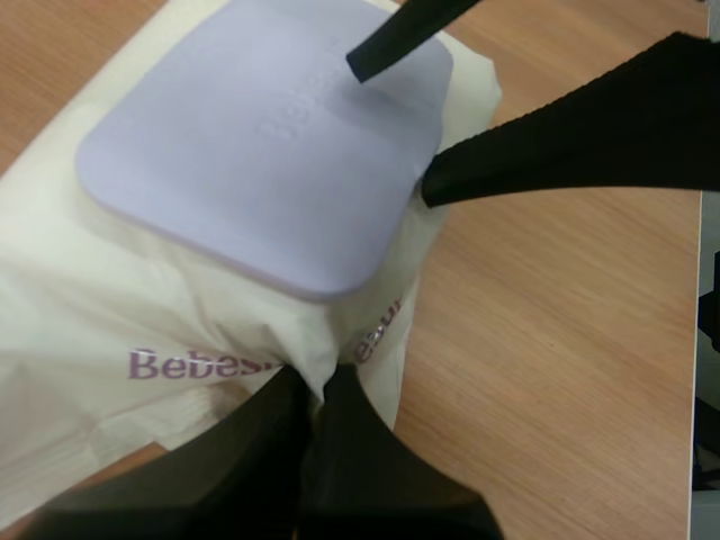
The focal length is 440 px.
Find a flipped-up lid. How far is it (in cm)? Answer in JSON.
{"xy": [249, 149], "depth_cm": 10.7}
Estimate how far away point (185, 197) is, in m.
0.098
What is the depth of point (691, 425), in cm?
20.5
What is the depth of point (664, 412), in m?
0.205
